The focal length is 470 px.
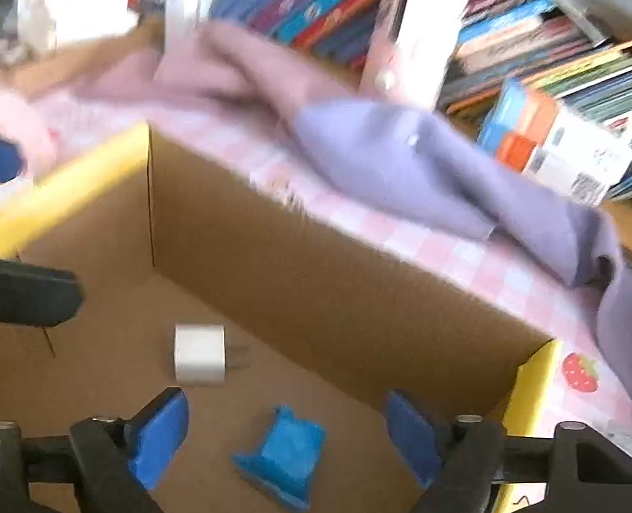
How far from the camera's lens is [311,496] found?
227mm

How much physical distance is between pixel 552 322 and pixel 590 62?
10.46 inches

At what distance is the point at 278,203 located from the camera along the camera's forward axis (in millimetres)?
223

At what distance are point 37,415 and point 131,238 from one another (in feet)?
0.402

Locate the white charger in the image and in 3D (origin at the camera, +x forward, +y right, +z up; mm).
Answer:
[201, 354], at (251, -63, -54)

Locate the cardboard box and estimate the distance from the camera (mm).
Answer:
(301, 267), 237 mm

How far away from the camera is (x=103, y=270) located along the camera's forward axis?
26.6cm

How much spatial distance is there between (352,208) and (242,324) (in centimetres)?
16.5

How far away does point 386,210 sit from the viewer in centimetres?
41.5

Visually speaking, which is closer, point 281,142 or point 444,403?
point 444,403

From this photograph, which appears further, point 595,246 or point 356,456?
point 595,246

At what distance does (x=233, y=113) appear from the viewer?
0.497m

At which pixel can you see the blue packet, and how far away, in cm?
(285,458), 22.3 cm

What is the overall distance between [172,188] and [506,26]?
384 mm

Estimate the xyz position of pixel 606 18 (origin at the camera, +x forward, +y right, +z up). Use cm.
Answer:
(40.3, 32.4, 26.6)

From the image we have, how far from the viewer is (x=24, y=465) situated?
0.068 m

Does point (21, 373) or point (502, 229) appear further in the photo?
point (502, 229)

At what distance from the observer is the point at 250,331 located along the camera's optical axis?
0.965ft

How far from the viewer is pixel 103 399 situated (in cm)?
24.5

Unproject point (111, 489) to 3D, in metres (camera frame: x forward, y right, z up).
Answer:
(0.061, -0.031, -0.035)
